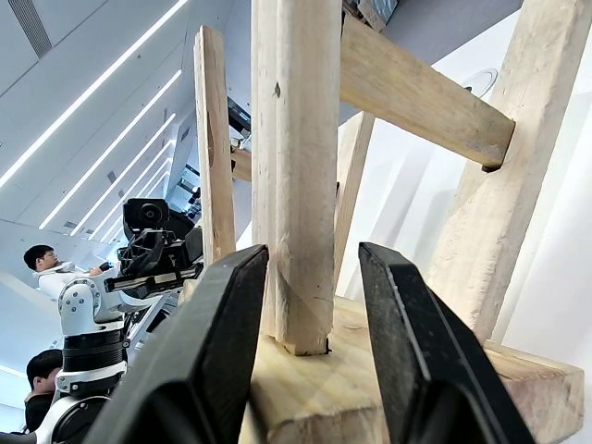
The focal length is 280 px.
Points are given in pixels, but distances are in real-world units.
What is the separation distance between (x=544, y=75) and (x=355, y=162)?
126 mm

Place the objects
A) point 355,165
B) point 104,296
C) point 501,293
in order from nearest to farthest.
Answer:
point 501,293 < point 355,165 < point 104,296

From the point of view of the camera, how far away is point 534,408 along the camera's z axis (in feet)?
0.33

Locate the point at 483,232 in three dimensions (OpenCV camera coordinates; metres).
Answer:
(0.083, -0.002, 0.131)

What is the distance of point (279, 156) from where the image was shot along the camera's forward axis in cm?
9.5

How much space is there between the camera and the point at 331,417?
7.0 cm

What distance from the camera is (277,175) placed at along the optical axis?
0.322ft

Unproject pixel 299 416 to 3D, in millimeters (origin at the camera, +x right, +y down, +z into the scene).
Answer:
(-1, 44, 68)

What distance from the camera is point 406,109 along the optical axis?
124mm

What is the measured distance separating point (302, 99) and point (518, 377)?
0.395ft

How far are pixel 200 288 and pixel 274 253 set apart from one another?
3.5 centimetres

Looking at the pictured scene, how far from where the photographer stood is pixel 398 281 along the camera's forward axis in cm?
6.9

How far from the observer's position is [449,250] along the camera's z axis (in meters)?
0.14

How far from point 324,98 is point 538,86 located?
0.12 m

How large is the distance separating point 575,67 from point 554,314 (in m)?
0.12

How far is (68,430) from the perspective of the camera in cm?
28.6

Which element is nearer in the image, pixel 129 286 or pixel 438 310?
pixel 438 310

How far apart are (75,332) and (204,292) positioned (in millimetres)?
380

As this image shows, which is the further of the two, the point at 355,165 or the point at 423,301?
the point at 355,165

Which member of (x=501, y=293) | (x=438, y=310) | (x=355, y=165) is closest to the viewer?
(x=438, y=310)

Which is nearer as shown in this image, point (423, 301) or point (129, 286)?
point (423, 301)

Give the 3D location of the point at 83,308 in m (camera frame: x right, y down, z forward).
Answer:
(-0.265, 0.086, 0.336)

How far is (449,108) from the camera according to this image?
12.9cm
